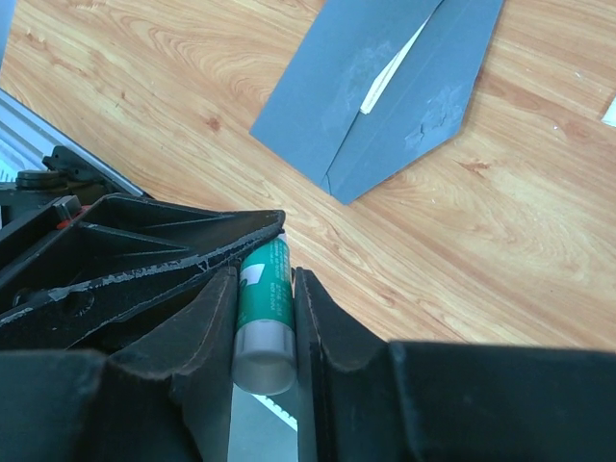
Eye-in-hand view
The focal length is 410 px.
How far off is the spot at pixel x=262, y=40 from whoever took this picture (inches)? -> 16.1
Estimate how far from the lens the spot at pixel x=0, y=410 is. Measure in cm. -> 2.9
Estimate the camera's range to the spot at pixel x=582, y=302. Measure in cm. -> 36.2
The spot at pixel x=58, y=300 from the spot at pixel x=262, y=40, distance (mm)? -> 364
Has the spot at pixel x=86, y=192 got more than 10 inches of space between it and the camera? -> Yep
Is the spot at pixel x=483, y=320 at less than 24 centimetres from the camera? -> Nope
